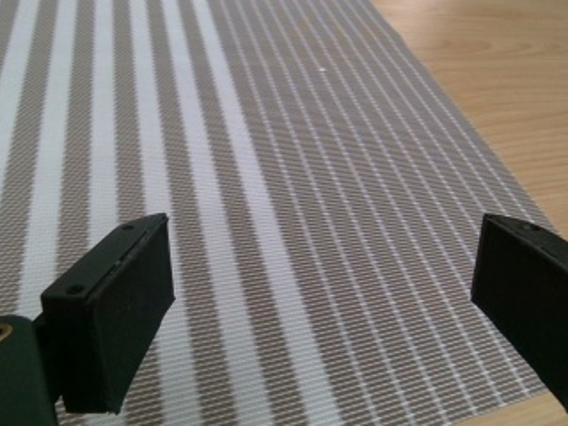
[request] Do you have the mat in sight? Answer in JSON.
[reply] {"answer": true}
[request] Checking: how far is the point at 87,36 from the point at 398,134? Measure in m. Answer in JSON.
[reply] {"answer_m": 0.202}
